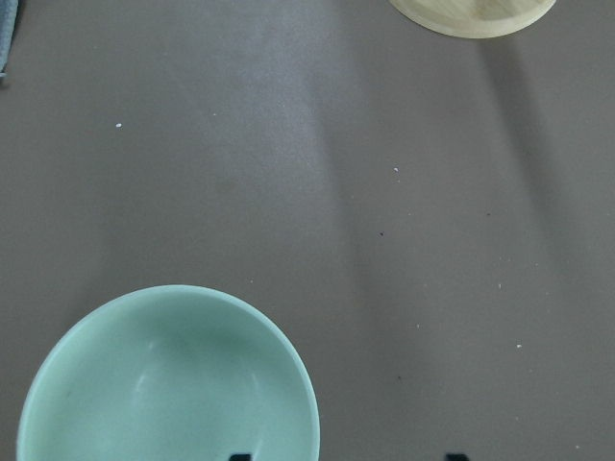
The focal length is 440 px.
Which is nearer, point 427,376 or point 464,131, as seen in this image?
point 427,376

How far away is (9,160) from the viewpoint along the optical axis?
11.11 inches

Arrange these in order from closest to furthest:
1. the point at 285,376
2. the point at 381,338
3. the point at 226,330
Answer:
1. the point at 285,376
2. the point at 226,330
3. the point at 381,338

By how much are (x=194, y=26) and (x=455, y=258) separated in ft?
0.770

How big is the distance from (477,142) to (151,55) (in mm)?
226

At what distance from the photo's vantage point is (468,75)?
30.5 cm

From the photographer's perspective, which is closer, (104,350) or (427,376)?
(104,350)

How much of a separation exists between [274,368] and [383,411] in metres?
0.074

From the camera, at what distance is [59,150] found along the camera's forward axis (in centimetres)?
28.5

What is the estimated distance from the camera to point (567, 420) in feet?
0.855

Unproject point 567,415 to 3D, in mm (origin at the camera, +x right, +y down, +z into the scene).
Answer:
(153, 110, 261)

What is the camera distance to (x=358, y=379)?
0.860 ft

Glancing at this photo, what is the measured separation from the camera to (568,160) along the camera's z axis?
294 mm

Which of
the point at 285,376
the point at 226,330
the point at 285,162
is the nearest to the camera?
the point at 285,376

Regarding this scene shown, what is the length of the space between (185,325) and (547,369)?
0.214m

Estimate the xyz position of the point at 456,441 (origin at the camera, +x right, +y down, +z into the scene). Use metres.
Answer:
(0.086, 0.123, 0.256)

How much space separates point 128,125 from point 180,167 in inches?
1.79

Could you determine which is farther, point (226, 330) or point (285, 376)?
point (226, 330)

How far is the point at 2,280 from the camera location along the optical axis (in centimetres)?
26.7

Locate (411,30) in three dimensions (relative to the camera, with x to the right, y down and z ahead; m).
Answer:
(0.072, -0.139, 0.311)

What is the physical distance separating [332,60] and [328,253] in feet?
0.436

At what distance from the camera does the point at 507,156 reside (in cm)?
29.3

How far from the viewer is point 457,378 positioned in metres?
0.264
